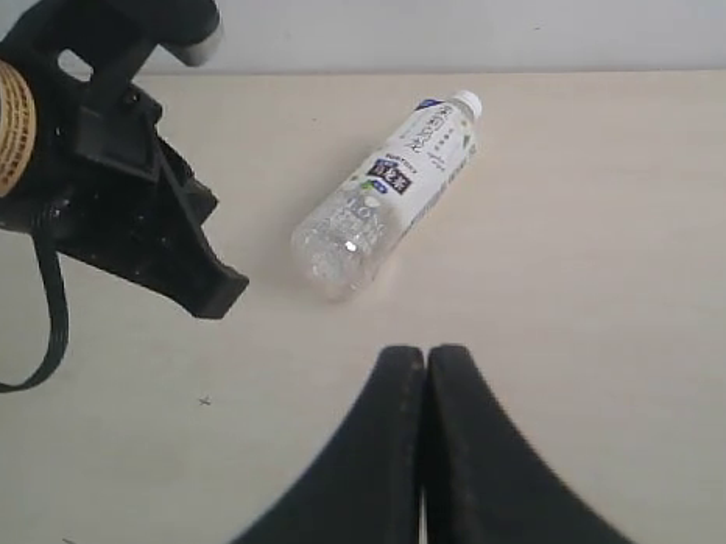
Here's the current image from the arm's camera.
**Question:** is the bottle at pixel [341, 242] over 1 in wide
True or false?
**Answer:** true

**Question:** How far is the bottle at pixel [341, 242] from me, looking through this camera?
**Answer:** ~20.1 in

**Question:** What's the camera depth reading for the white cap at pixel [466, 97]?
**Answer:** ~24.3 in

